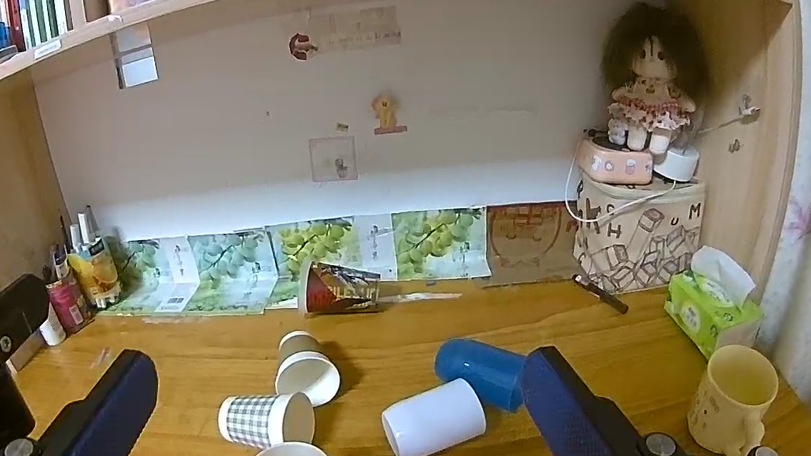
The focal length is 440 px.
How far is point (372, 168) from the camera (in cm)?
68.4
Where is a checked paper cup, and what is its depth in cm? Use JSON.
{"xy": [266, 421], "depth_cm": 39.6}
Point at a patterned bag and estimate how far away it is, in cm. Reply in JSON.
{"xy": [638, 246], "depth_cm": 53.5}
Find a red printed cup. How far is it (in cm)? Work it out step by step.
Pixel: (338, 289)
Endpoints: (305, 287), (377, 294)
Apparent size = sqrt((377 - 305)**2 + (294 - 287)**2) = 72 px
Actual size ~ 10.3 cm
Distance = focal length * actual size / apparent size = 440 * 10.3 / 72 = 62.9 cm
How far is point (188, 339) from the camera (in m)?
0.637
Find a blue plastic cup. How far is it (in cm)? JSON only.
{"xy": [481, 372], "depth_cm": 42.2}
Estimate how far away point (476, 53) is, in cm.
59.4
